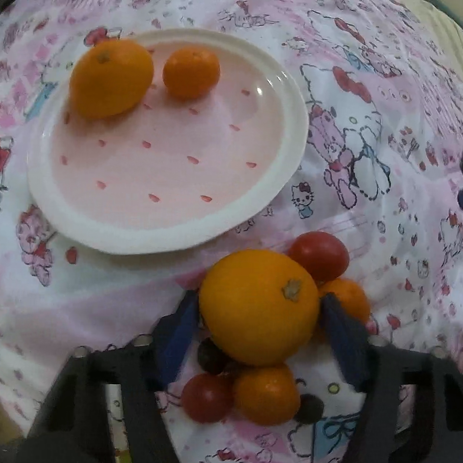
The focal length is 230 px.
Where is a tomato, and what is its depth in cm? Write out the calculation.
Pixel: (320, 252)
Endpoints: (300, 235), (342, 274)
Span in pixels = √((342 − 300)² + (274 − 235)²) = 57 px
Actual span ≈ 3.5 cm
Distance from the camera = focal length × actual span ÷ span in pixels = 230 × 3.5 ÷ 57 = 14.1 cm
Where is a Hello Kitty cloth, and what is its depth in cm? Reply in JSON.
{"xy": [378, 179], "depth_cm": 16.9}
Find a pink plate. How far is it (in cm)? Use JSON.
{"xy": [168, 174], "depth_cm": 13.4}
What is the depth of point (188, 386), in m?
0.102
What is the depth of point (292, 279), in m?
0.099
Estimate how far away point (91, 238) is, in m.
0.094
